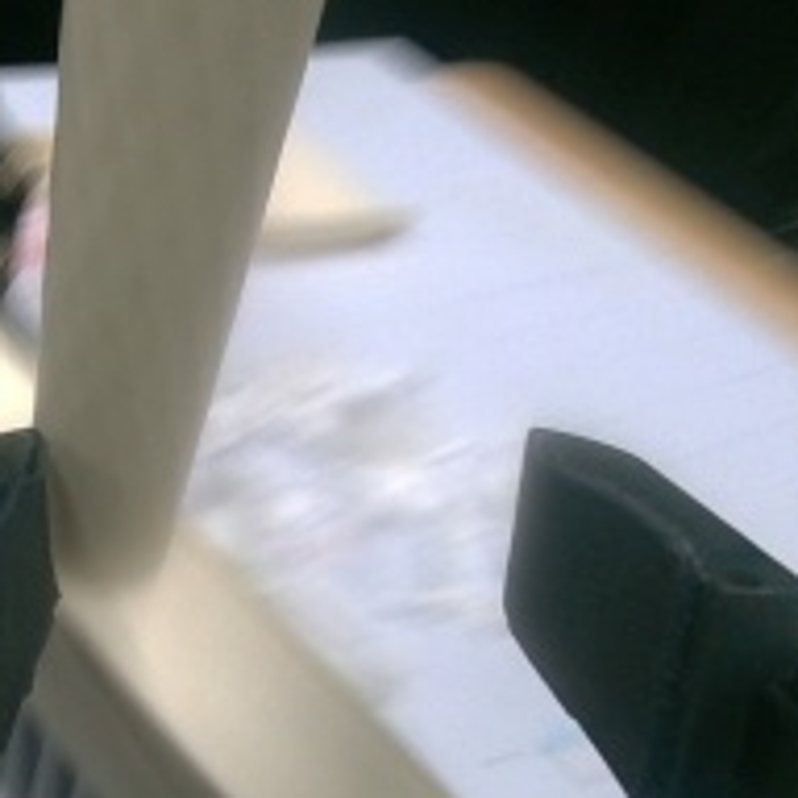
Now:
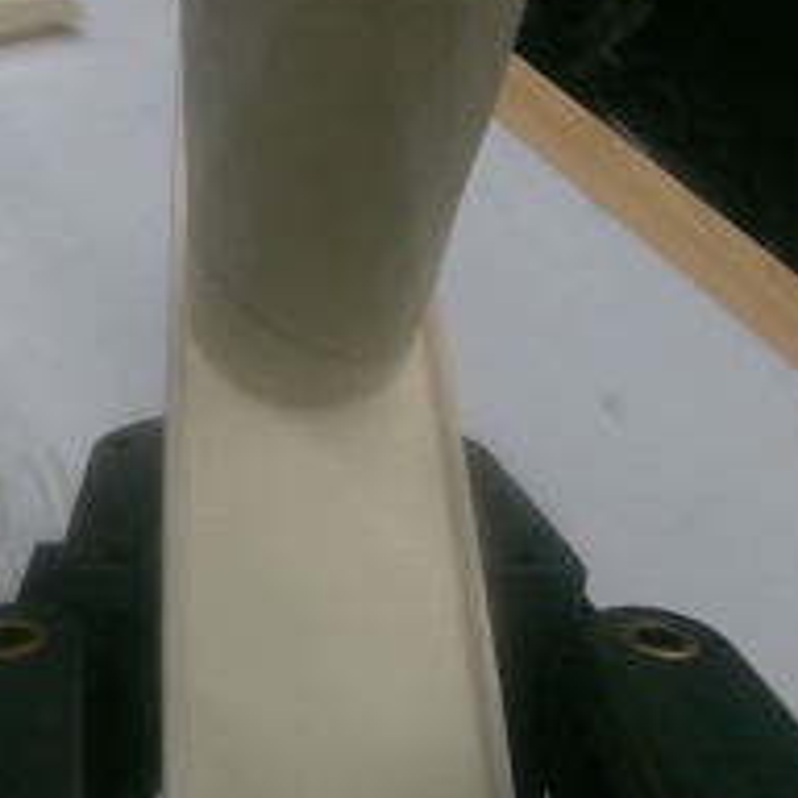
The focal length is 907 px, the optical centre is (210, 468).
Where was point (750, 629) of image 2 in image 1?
out of view
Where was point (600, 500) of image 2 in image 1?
out of view
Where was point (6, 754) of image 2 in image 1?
on the gripper
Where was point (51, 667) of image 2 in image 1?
on the gripper
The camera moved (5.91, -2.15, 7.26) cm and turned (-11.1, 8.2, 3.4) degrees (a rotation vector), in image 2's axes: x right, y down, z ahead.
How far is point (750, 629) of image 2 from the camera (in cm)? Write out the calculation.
In image 1: out of view, so can't triangulate
Estimated depth ≈ 26.3 cm
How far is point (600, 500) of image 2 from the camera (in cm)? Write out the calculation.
In image 1: out of view, so can't triangulate
Estimated depth ≈ 28.0 cm
